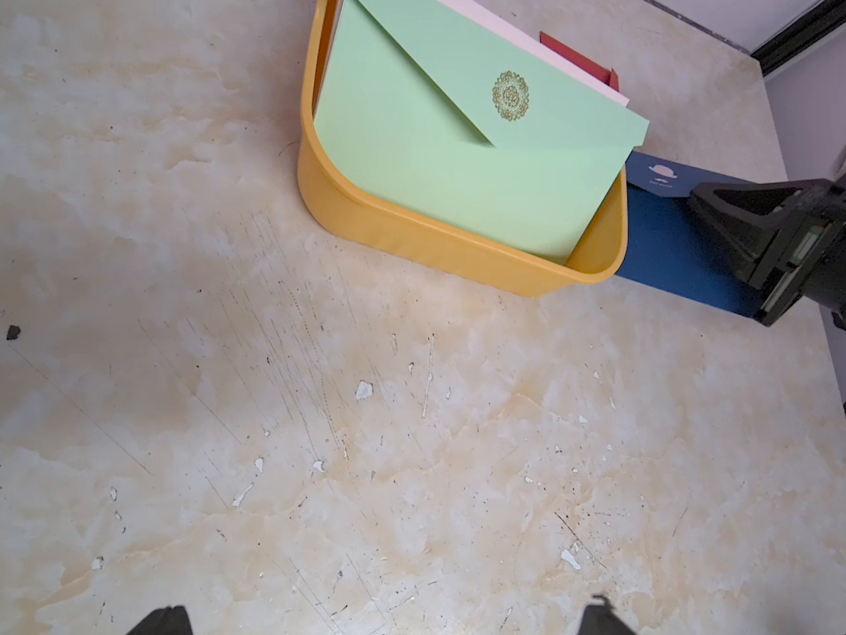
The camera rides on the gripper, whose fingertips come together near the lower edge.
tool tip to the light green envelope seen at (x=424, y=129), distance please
11 inches
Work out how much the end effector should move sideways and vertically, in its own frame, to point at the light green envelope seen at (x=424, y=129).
right: 1 inch and up: 4 inches
